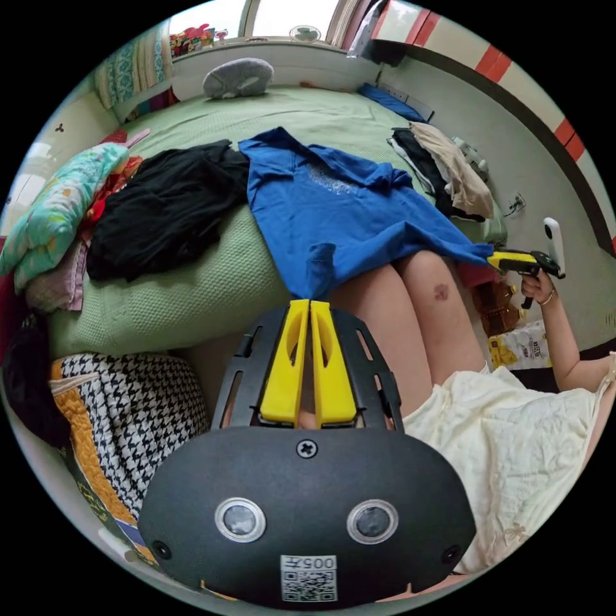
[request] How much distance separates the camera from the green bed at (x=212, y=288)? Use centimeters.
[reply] 31.4
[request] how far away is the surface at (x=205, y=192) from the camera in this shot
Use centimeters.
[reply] 29.8
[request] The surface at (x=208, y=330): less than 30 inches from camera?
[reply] Yes
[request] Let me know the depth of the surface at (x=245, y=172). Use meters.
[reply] 0.344
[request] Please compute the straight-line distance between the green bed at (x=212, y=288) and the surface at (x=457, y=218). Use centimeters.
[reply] 79.4
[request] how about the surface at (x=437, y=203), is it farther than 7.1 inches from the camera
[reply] Yes
